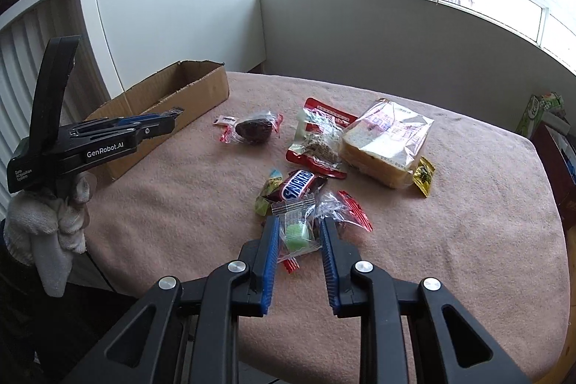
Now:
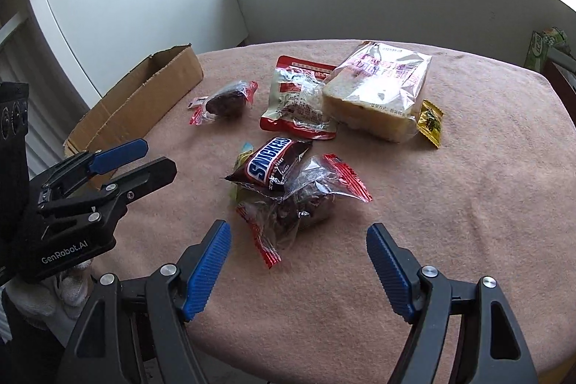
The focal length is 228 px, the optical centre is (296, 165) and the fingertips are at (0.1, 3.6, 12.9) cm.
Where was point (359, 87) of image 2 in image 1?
[373, 140]
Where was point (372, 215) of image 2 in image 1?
[371, 242]
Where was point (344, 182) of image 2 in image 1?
[352, 214]
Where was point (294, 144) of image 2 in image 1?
[316, 178]
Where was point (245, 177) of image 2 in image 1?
[279, 199]
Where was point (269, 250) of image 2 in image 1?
[290, 259]
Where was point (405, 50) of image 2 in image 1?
[413, 112]
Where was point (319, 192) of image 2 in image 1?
[335, 219]
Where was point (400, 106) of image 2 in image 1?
[402, 161]
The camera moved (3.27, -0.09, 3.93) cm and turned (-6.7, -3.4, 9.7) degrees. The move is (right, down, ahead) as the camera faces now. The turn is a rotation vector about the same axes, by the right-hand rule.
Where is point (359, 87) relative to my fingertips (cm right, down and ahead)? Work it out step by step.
Same point in image 1: (373, 140)
Lens distortion: small
Corrected for the turn = (373, 140) rotated by (6.7, 3.4, -9.7) degrees = (382, 97)
Shift in x = 382 - 359 = 23 px
Pixels from centre = 382 - 296 = 86 px
Depth = (focal length * move right - pixels from centre * move ahead) / shift = (228 * 3.27 - 86 * 3.93) / 23 = (745.56 - 337.98) / 23 = 407.58 / 23 = 17.7 cm
Right of the camera ≈ 5.3 cm
Down from the camera ≈ -6.5 cm
From the fingertips = (right, down, depth) - fingertips = (5.3, -6.5, 17.7) - (0.1, 3.6, 12.9) = (5.2, -10.1, 4.8) cm
Between the fingers? no
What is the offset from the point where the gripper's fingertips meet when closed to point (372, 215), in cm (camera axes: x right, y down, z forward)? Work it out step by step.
Same point in image 1: (371, 242)
Lens distortion: too large to triangulate
Depth by eye ≈ 14.5 cm
Right of the camera ≈ 5.1 cm
Down from the camera ≈ 3.4 cm
From the fingertips = (right, down, depth) - fingertips = (5.1, 3.4, 14.5) - (0.1, 3.6, 12.9) = (5.0, -0.2, 1.6) cm
Between the fingers? no
